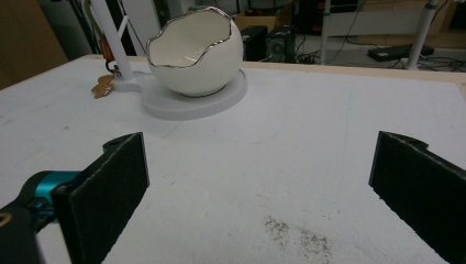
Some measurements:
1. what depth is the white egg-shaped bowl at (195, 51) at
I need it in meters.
0.380 m.
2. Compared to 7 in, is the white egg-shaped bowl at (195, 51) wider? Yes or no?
No.
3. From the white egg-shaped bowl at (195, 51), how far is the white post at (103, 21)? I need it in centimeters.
About 15.0 cm.
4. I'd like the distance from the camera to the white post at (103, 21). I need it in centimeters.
37.2 cm.
